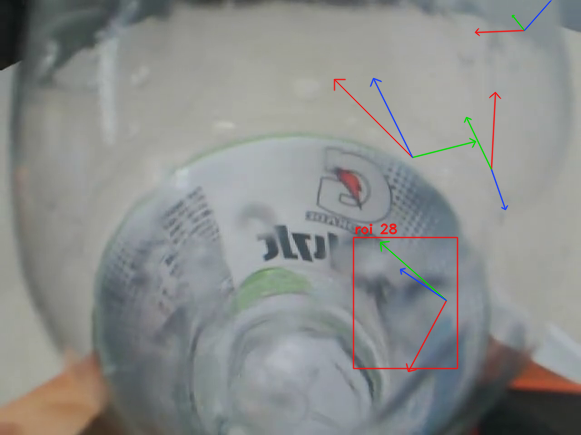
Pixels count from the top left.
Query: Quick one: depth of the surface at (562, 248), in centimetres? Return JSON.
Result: {"value_cm": 33.6}
